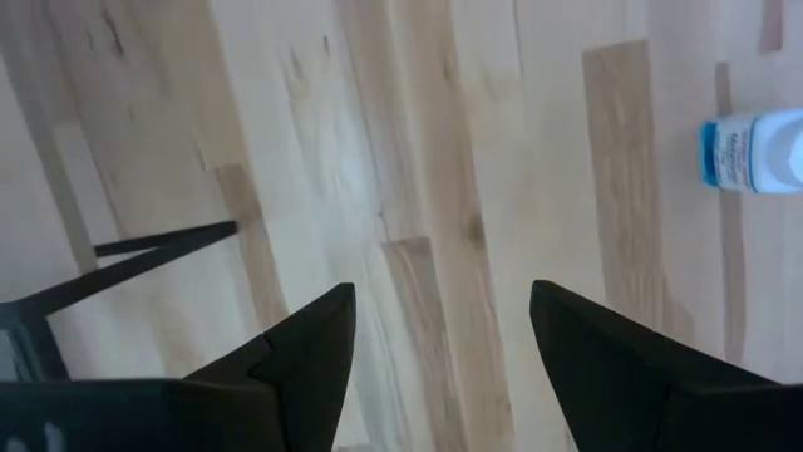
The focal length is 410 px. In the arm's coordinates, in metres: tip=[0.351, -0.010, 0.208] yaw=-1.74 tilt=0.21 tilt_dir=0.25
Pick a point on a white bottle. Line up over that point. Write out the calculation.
White bottle: pixel (750, 143)
Going straight down, the gripper lands at: (442, 210)
Gap right in the picture ≈ 0.188 m
Gap up in the picture ≈ 0.048 m
Picture right, in the arm's axes = (cos(yaw), sin(yaw)) = (cos(-1.74), sin(-1.74)) = (-0.168, -0.986)
Picture up, in the arm's axes = (-sin(yaw), cos(yaw)) = (0.986, -0.168)
Move = gap right × picture right + gap up × picture up = 0.188 × (-0.168, -0.986) + 0.048 × (0.986, -0.168) = (0.016, -0.193) m
Goal = tip + move = (0.351, -0.010) + (0.016, -0.193) = (0.367, -0.203) m
Length of the move = √(0.016² + (-0.193)²) = 0.194 m
Lined up to begin with (within 0.02 m)? 0.194 ≥ 0.02, so no
